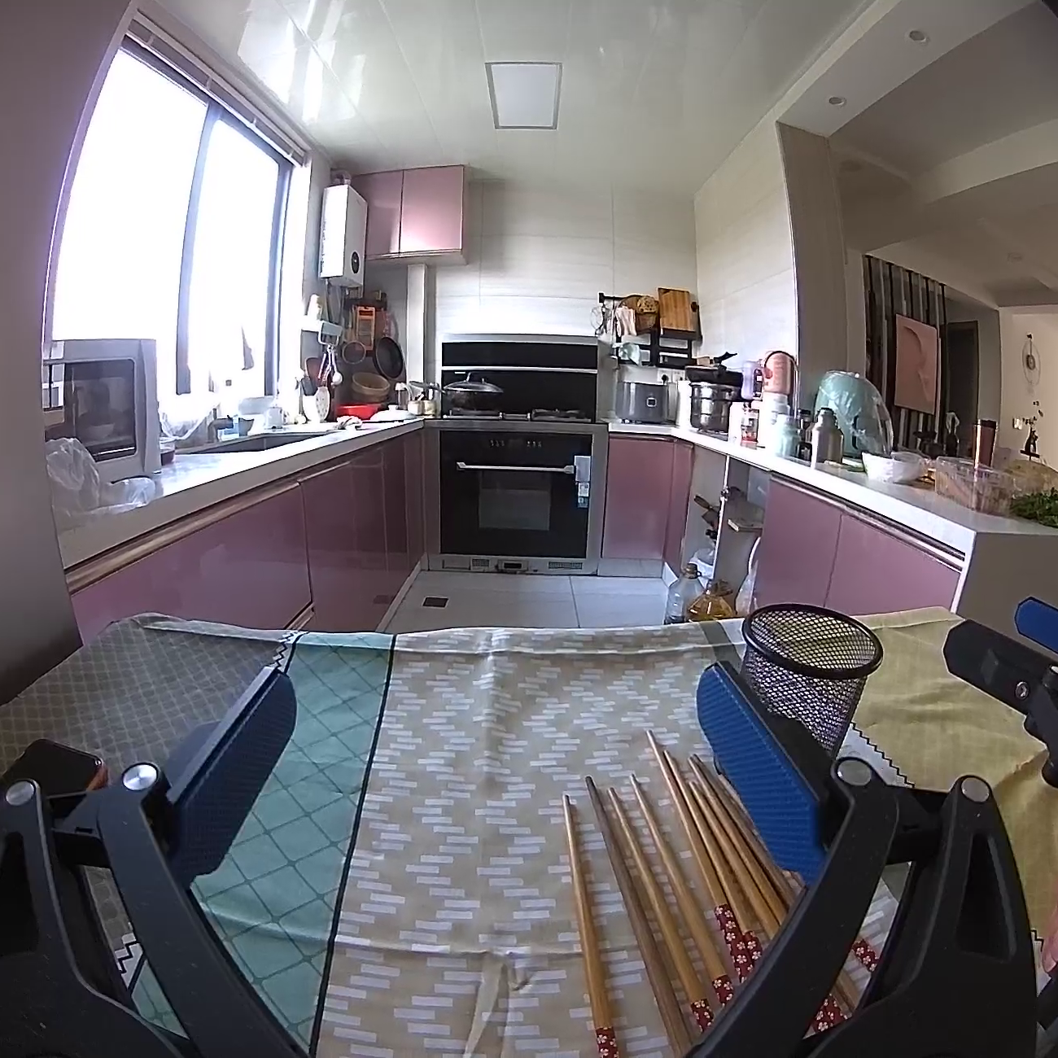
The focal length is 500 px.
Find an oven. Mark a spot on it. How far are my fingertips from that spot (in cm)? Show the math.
Where the fingertips would meet: pixel (494, 657), depth ≈ 13.1 cm
Oven: pixel (522, 490), depth ≈ 248.4 cm
Forward = object depth − fingertip depth = 248.4 − 13.1 = 235.3 cm
Right of the fingertips ≈ 13.2 cm
Down from the fingertips ≈ -21.7 cm
Straight-line distance = √(forward² + right² + down²) = √(235.3² + 13.2² + (-21.7)²) = 236.7 cm
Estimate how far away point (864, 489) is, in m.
0.831
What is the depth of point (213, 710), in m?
0.301
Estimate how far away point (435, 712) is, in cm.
32.8
